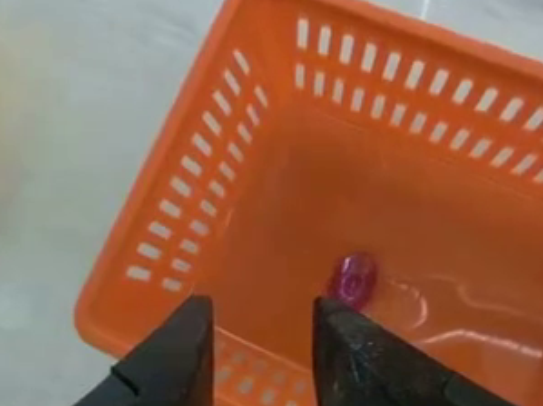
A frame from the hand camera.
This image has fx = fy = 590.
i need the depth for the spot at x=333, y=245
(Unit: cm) 20.6 cm
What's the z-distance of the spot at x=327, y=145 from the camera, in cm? 21.2 cm
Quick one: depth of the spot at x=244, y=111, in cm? 19.3 cm
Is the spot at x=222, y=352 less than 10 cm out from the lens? no
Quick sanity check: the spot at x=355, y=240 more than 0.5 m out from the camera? no
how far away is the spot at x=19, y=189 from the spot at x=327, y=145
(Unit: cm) 11.7 cm
